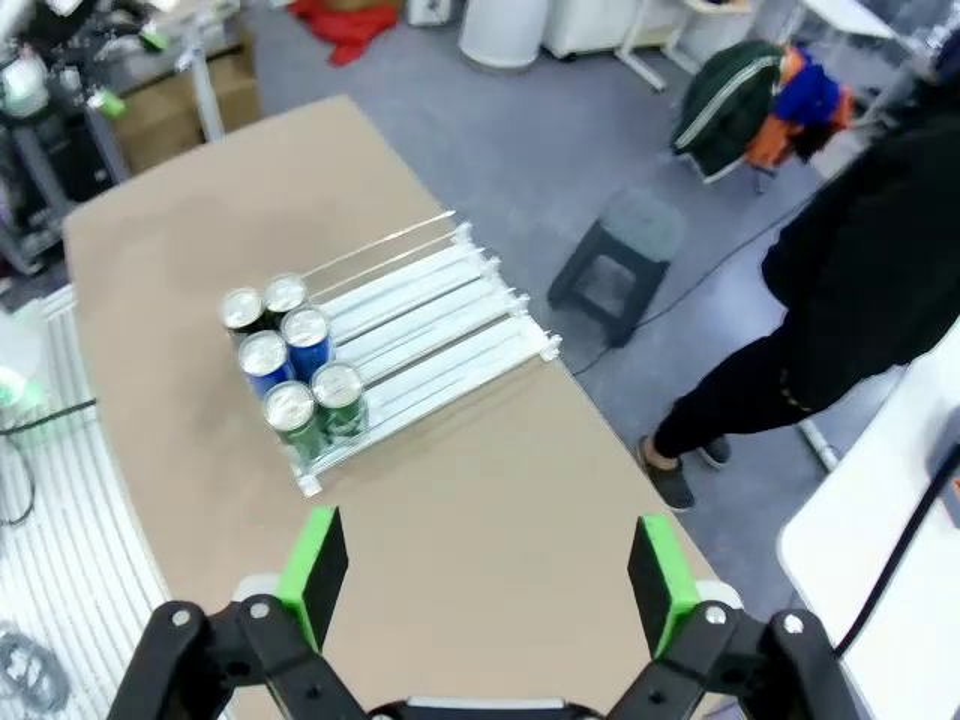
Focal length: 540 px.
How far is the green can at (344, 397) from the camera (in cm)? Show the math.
Actual span ≈ 4.6 cm
Edges: (318, 406), (361, 393)
Apparent span = sqrt((361 - 318)^2 + (406 - 393)^2) = 45 px
Distance from the camera = focal length * actual span / apparent span = 540 * 4.6 / 45 = 55.2 cm
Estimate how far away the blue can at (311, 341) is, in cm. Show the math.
Actual span ≈ 4.3 cm
Edges: (290, 349), (328, 336)
Apparent span = sqrt((328 - 290)^2 + (349 - 336)^2) = 40 px
Distance from the camera = focal length * actual span / apparent span = 540 * 4.3 / 40 = 58.0 cm
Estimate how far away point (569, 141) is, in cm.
225.3
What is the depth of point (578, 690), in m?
0.554
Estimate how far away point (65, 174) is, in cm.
151.1
